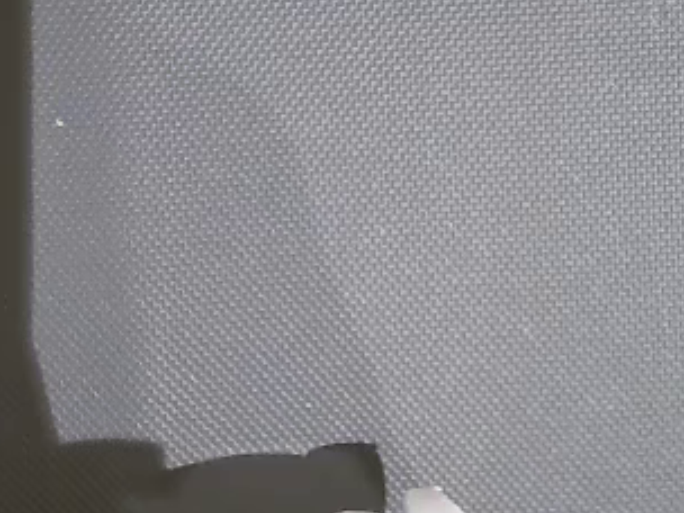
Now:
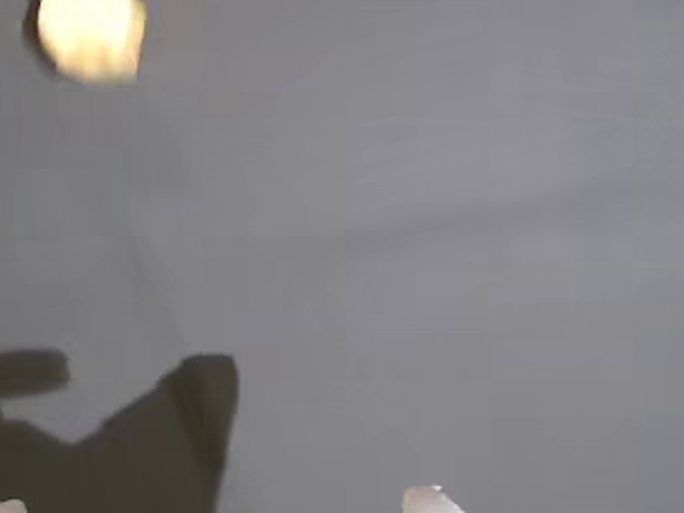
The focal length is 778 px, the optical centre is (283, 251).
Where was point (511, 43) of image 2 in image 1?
out of view
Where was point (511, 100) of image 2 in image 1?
out of view
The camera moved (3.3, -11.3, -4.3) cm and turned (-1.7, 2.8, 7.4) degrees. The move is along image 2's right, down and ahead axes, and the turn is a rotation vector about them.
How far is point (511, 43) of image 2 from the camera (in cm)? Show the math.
In image 1: out of view, so can't triangulate
Depth by eye ≈ 15.4 cm
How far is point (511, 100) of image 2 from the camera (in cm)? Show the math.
In image 1: out of view, so can't triangulate
Depth by eye ≈ 15.5 cm
